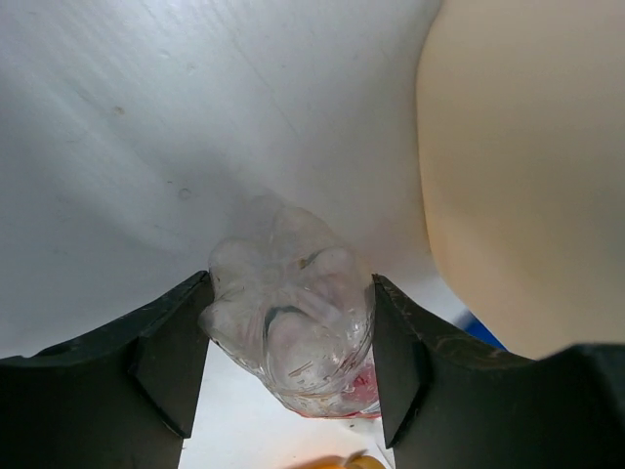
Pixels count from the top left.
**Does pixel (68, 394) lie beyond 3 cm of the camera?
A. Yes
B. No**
A

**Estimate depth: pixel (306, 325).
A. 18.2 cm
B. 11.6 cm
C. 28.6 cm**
B

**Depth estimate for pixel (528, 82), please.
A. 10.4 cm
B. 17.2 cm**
A

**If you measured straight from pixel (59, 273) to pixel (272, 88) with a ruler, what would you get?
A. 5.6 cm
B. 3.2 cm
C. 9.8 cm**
C

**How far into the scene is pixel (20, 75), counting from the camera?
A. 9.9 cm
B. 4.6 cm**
A

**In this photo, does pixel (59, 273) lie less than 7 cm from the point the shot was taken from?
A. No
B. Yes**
A

